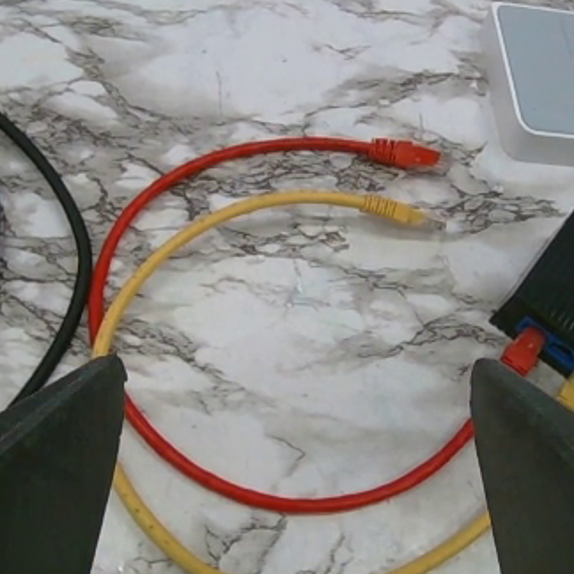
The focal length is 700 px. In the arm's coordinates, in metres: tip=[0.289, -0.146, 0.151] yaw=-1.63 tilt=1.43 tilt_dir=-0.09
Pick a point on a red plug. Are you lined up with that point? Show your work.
Red plug: at (390, 153)
Spot straight below the gripper: (242, 522)
Gap right in the image ≈ 0.063 m
Gap up in the image ≈ 0.179 m
Image right, in the arm's axes = (cos(yaw), sin(yaw)) = (cos(-1.63), sin(-1.63)) = (-0.059, -0.998)
Image up, in the arm's axes = (-sin(yaw), cos(yaw)) = (0.998, -0.059)
Move = gap right × image right + gap up × image up = 0.063 × (-0.059, -0.998) + 0.179 × (0.998, -0.059) = (0.175, -0.073) m
New position = tip + move = (0.289, -0.146) + (0.175, -0.073) = (0.464, -0.219) m
Distance to move = √(0.175² + (-0.073)²) = 0.190 m
Lined up (within 0.02 m)? 0.190 ≥ 0.02, so no
